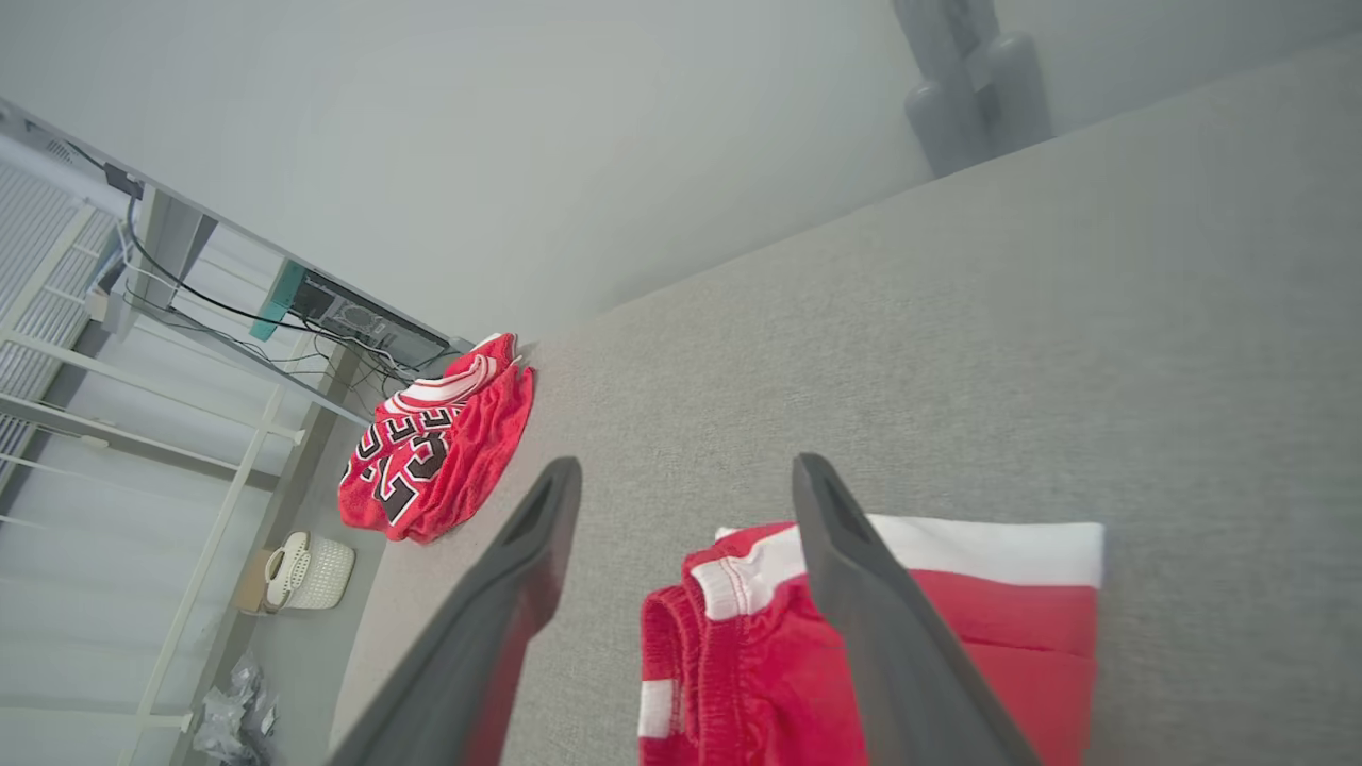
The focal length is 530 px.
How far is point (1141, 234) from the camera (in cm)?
22.0
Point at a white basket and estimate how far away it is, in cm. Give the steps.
Position in the image: (310, 565)
Opposite edges: (309, 609), (311, 535)
Span in pixels = √((311 - 309)² + (609 - 535)²) = 74 px
Physical span ≈ 18.4 cm
Distance from the camera = focal length × physical span / span in pixels = 530 × 18.4 / 74 = 131.8 cm
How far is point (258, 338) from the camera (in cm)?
125.6
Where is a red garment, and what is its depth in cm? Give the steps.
Position in the image: (442, 437)
Opposite edges: (388, 538), (493, 336)
Span in pixels = √((493 - 388)² + (538 - 336)²) = 228 px
Physical span ≈ 21.7 cm
Distance from the camera = focal length × physical span / span in pixels = 530 × 21.7 / 228 = 50.4 cm
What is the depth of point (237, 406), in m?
1.778
